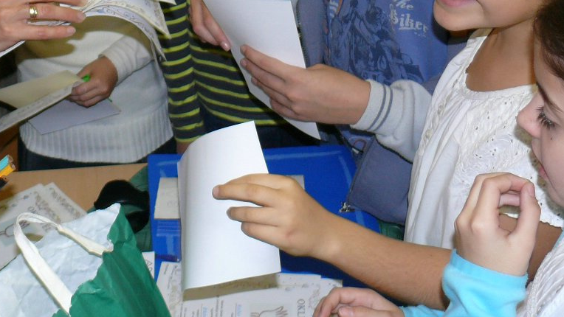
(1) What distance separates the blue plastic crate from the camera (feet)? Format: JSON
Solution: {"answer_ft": 5.4}
